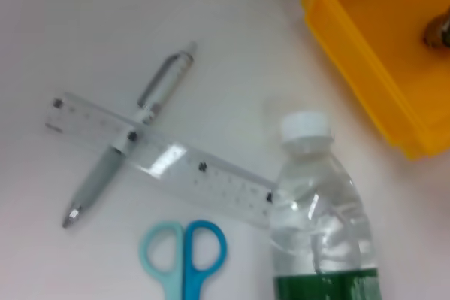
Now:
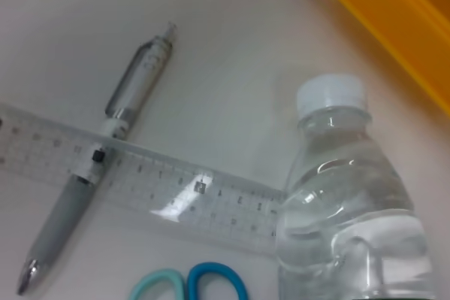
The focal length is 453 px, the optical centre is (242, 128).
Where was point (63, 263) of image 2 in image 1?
[99, 208]
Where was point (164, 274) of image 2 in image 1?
[171, 225]
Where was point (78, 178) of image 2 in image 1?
[114, 149]
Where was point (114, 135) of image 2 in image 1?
[144, 122]
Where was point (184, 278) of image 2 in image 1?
[184, 229]
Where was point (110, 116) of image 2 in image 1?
[142, 107]
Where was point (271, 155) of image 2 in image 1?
[256, 150]
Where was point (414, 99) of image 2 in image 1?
[364, 123]
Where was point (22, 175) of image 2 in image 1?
[74, 142]
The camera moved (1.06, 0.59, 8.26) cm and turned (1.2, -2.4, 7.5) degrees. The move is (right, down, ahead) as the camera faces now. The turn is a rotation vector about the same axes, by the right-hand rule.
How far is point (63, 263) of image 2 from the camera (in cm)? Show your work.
In image 1: (99, 208)
Lens distortion: small
Without the rotation = (99, 208) rotated by (-1.2, 2.4, -7.5) degrees = (131, 233)
Disparity in x = 131 − 63 = 68 px
Pixels from centre = 131 − 242 = -111 px
Depth = (focal length × move right − pixels from centre × move ahead) ÷ disparity = (453 × 1.06 − (-111) × 8.26) ÷ 68 = (480.18 − (-916.86)) ÷ 68 = 1397.04 ÷ 68 = 20.5 cm
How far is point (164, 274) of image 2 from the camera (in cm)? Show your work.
In image 1: (171, 225)
Lens distortion: small
Without the rotation = (171, 225) rotated by (-1.2, 2.4, -7.5) degrees = (204, 242)
Disparity in x = 204 − 164 = 40 px
Pixels from centre = 204 − 242 = -38 px
Depth = (focal length × move right − pixels from centre × move ahead) ÷ disparity = (453 × 1.06 − (-38) × 8.26) ÷ 40 = (480.18 − (-313.88)) ÷ 40 = 794.06 ÷ 40 = 19.9 cm
